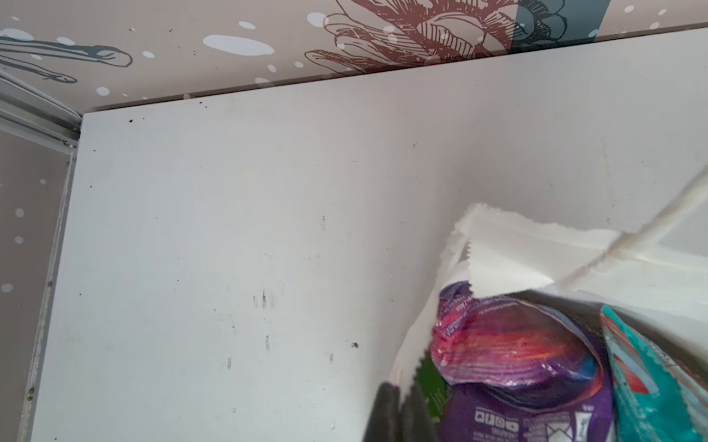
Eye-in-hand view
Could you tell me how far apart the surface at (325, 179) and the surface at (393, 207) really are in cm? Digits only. 7.7
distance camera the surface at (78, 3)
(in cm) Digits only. 33.3
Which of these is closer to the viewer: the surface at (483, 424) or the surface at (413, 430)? surface at (413, 430)
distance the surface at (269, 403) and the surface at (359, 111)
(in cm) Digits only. 27.7
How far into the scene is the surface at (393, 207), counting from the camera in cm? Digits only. 35.9
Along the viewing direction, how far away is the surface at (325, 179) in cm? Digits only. 38.2
